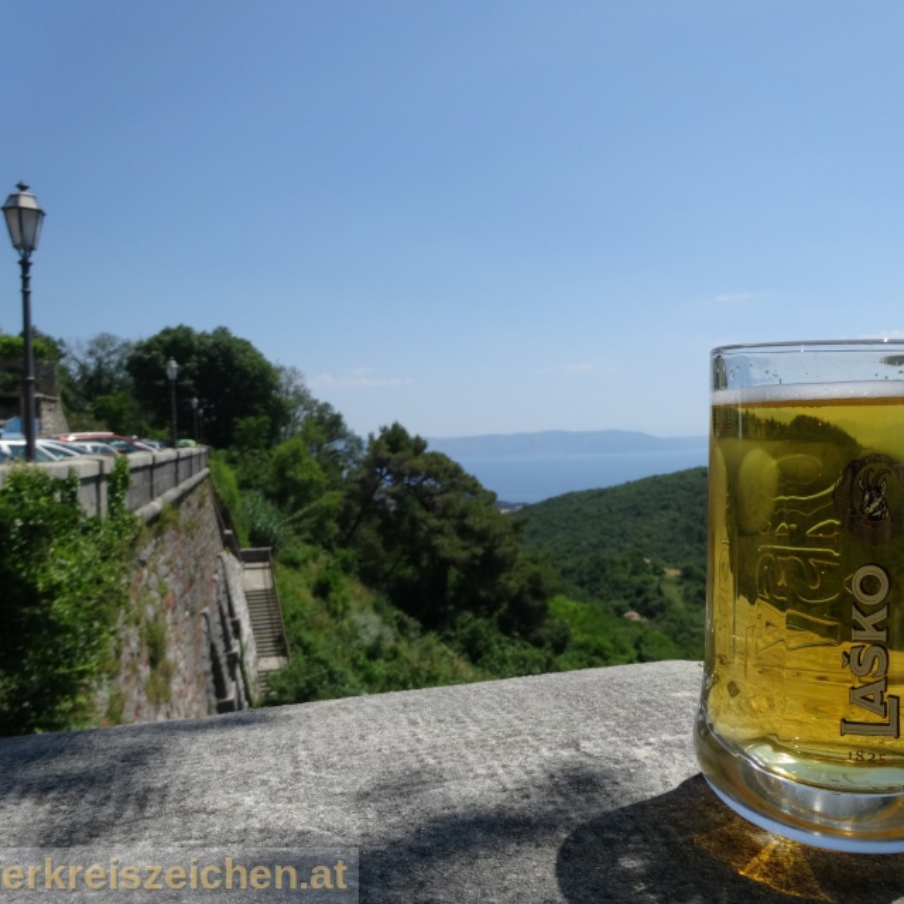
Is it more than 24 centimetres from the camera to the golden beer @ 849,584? yes
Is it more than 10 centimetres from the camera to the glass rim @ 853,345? yes
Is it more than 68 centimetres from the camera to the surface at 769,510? no
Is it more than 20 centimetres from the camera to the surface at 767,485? yes
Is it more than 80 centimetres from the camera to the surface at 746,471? no
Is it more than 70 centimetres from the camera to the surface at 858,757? no
